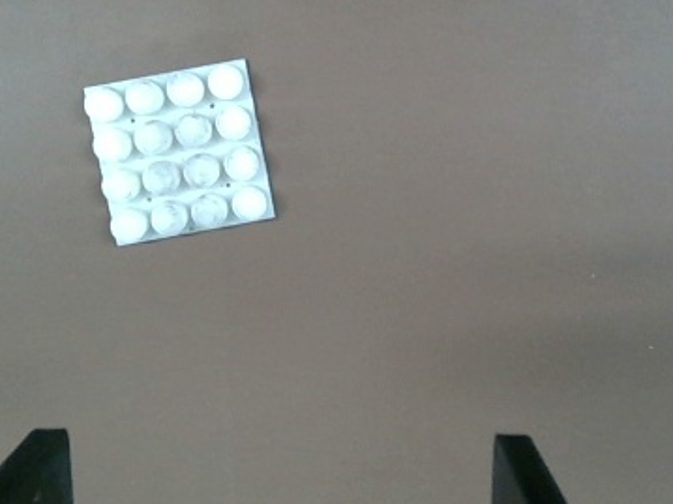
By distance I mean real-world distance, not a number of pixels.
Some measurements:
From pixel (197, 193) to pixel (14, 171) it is 5.8 in.
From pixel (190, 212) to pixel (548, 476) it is 18.6 in.
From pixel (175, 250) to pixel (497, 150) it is 10.7 in.
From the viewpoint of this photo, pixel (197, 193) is 22.7 in away.
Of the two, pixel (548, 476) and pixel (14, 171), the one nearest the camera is pixel (548, 476).
